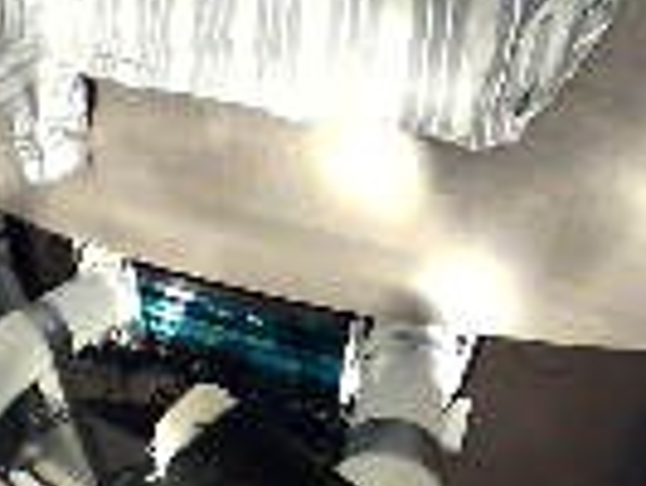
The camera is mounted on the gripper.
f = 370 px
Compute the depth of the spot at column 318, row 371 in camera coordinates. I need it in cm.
47.8 cm
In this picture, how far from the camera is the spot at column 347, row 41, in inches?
9.3 in
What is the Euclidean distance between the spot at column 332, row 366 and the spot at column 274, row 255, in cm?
21.2 cm
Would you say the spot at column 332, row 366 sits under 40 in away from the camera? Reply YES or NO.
YES
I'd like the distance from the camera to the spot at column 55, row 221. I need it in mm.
398 mm
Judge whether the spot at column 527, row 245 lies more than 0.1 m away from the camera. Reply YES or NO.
YES
